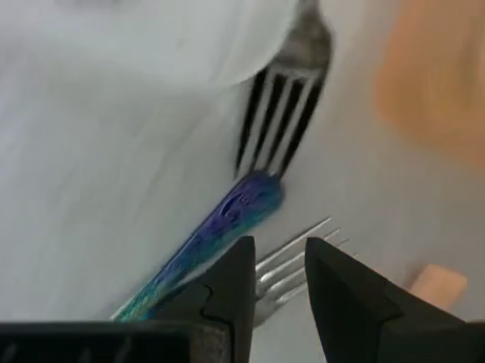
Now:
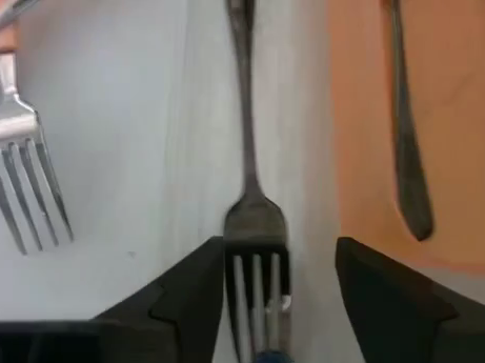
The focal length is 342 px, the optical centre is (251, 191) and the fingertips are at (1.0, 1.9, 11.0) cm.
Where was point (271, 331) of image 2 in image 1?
[275, 158]
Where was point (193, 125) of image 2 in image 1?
out of view
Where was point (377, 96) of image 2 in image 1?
out of view
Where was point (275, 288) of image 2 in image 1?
[293, 125]
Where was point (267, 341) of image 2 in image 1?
[267, 163]
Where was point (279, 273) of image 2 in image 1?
[302, 105]
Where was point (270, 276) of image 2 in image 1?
[293, 111]
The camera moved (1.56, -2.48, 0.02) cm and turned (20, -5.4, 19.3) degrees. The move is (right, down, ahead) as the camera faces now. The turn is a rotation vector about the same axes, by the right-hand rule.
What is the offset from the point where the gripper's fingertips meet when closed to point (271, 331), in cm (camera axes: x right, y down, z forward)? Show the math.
In image 1: (275, 158)
Lens distortion: small
Corrected for the turn = (275, 158) rotated by (-20, 5.4, -19.3) degrees = (316, 265)
Disparity in y = 265 - 331 = -66 px
Pixels from centre = 265 - 191 = 74 px
Depth = (focal length · move down - pixels from centre · move ahead) / disparity = (342 · (-2.48) - 74 · 0.02) / (-66) = (-848.16 - 1.48) / (-66) = -849.64 / (-66) = 12.9 cm
Right of the camera = (x - centre x) · depth / focal length = (271 - 251) · 12.9 / 342 = 0.8 cm
Down from the camera = (y - centre y) · depth / focal length = (331 - 191) · 12.9 / 342 = 5.3 cm
Offset = (right, down, depth) - fingertips = (0.8, 5.3, 12.9) - (1.0, 1.9, 11.0) = (-0.2, 3.4, 1.9) cm
Between the fingers? no
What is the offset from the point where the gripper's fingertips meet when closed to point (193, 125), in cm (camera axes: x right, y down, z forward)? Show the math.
In image 1: out of view, so can't triangulate
Estimated depth ≈ 16.2 cm
Right of the camera = (x - centre x) · depth / focal length = (193 - 251) · 16.2 / 342 = -2.7 cm
Down from the camera = (y - centre y) · depth / focal length = (125 - 191) · 16.2 / 342 = -3.1 cm
Offset = (right, down, depth) - fingertips = (-2.7, -3.1, 16.2) - (1.0, 1.9, 11.0) = (-3.7, -5.0, 5.2) cm
Between the fingers? no
